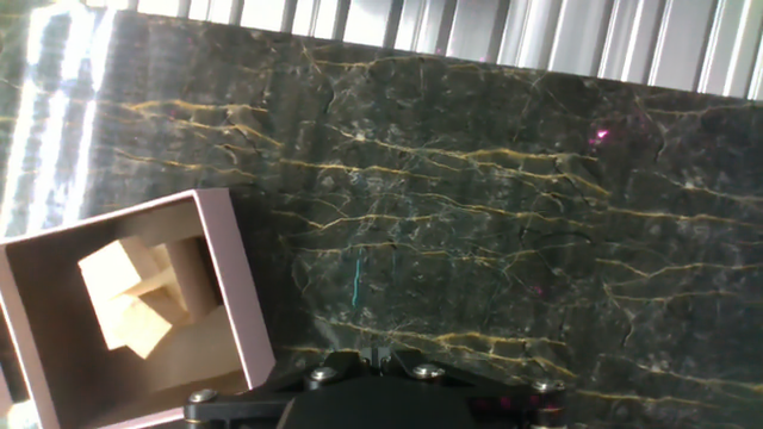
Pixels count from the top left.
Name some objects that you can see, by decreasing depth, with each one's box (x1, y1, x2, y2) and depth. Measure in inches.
1. pink box: [0, 189, 274, 429], 15.9 in
2. wooden block: [150, 244, 188, 311], 14.3 in
3. wooden block: [93, 296, 135, 350], 14.2 in
4. wooden block: [111, 287, 188, 359], 13.6 in
5. wooden block: [79, 237, 160, 304], 13.2 in

